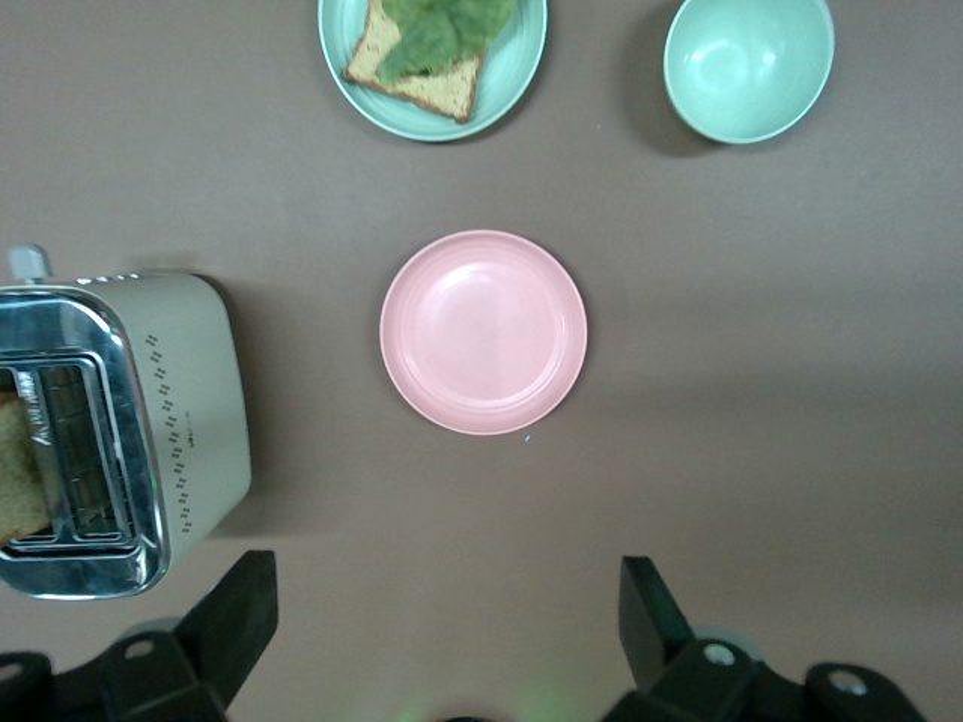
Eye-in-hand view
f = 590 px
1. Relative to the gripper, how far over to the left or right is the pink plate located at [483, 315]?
0.3 inches right
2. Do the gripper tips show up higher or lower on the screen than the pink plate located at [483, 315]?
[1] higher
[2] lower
2
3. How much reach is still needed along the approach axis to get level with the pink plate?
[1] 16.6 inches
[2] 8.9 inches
1
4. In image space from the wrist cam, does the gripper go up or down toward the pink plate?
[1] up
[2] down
1
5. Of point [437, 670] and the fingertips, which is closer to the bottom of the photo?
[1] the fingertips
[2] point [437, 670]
2
